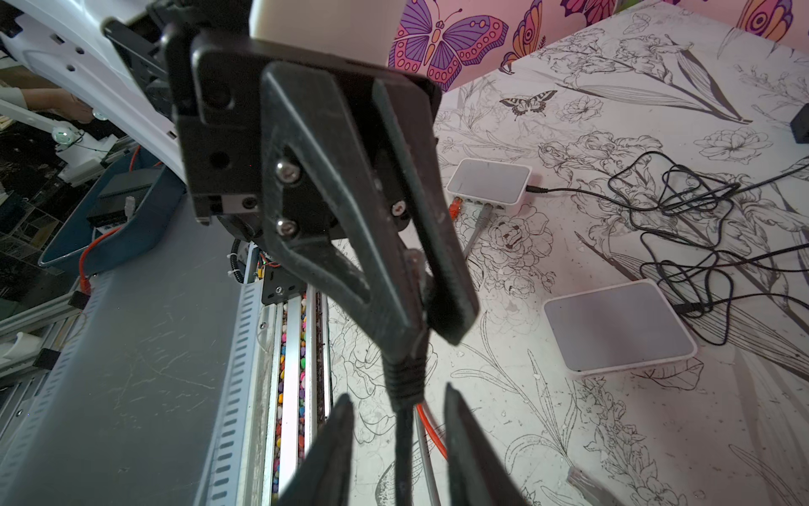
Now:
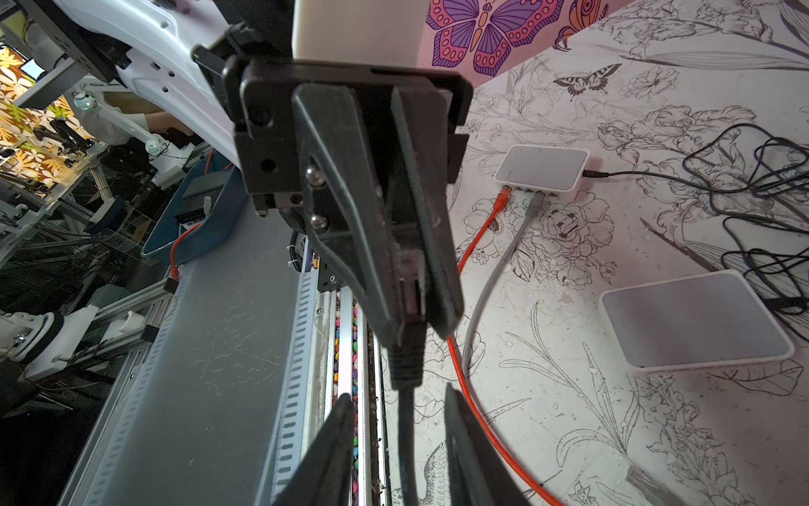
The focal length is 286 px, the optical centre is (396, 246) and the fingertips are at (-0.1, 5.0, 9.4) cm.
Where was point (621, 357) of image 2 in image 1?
[560, 362]
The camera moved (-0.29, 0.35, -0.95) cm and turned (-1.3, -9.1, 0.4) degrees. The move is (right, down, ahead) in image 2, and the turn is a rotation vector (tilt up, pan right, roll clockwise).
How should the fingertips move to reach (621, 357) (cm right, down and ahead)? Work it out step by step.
In image 1: (560, 362)
Lens distortion: small
Corrected for the turn = (560, 362) rotated by (1.3, 9.1, -0.4) degrees = (626, 366)
Disparity in y = 366 - 357 = 9 px, too small to triangulate
Depth by eye ≈ 25.5 cm
Right of the camera ≈ 20.1 cm
Down from the camera ≈ 9.3 cm
From the fingertips = (right, down, depth) - fingertips = (20.1, 9.3, 25.5) - (-0.1, 5.0, 9.4) = (20.2, 4.3, 16.1) cm
Would closing now pinch that exact spot? no
